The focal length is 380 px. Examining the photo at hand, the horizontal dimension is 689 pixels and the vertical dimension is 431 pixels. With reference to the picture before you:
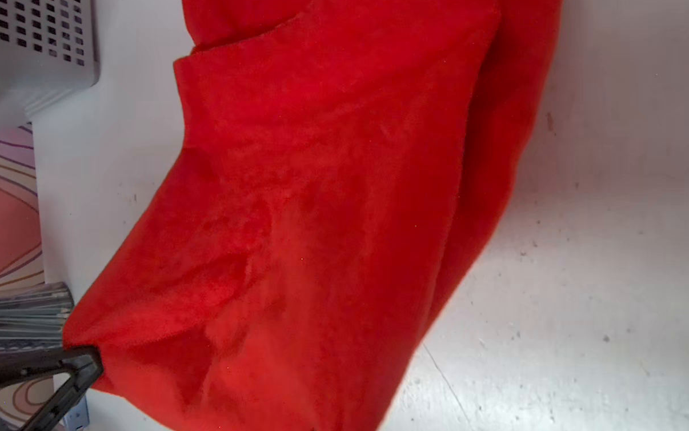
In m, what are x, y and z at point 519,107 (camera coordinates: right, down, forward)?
(0.072, -0.042, 0.162)

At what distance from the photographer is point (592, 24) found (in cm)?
16.2

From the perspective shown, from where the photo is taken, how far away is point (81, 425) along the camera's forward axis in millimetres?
499

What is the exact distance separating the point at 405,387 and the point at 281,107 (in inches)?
6.60

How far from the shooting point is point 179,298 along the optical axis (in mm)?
220

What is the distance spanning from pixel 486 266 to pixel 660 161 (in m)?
0.08

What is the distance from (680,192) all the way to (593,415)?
0.09 meters

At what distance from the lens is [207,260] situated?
0.767 ft

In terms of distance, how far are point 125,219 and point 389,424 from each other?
0.34m

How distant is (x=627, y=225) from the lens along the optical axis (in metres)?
0.16

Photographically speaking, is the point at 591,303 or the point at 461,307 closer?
the point at 591,303

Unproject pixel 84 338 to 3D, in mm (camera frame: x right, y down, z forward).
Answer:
(-149, 66, 216)

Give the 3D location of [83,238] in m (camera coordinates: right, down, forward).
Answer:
(-0.334, 0.028, 0.483)

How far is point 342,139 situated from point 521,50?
0.296 feet

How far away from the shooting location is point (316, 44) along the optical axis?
20.5cm

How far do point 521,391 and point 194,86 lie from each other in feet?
0.83

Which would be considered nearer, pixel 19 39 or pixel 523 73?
pixel 523 73

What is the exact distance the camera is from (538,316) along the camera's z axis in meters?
0.18

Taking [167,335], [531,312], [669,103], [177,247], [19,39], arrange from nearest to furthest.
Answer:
[669,103] < [531,312] < [167,335] < [177,247] < [19,39]

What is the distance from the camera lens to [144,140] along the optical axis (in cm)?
38.3

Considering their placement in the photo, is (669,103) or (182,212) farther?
(182,212)

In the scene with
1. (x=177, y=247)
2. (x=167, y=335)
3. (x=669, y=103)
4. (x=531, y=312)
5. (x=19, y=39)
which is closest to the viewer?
(x=669, y=103)

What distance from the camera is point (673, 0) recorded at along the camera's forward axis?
0.15m
